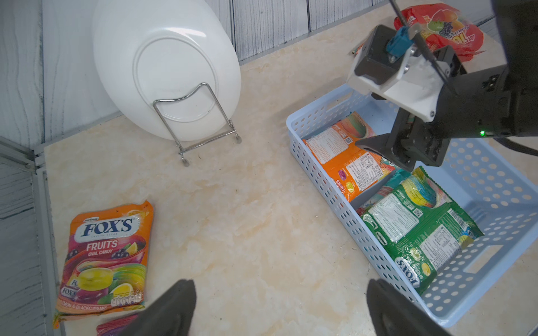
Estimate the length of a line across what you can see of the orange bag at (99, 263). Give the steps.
Actual span ≈ 12.3 cm
Edges: (65, 260), (146, 268)
Span in the image = √((146 - 65)² + (268 - 260)²) = 81 px
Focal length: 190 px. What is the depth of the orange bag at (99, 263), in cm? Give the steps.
Distance = focal length × actual span / span in the image = 190 × 12.3 / 81 = 28.9 cm
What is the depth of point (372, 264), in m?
0.303
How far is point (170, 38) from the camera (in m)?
0.250
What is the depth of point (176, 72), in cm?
27.1
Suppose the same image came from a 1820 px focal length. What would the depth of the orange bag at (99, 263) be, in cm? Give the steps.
Distance = focal length × actual span / span in the image = 1820 × 12.3 / 81 = 276.4 cm
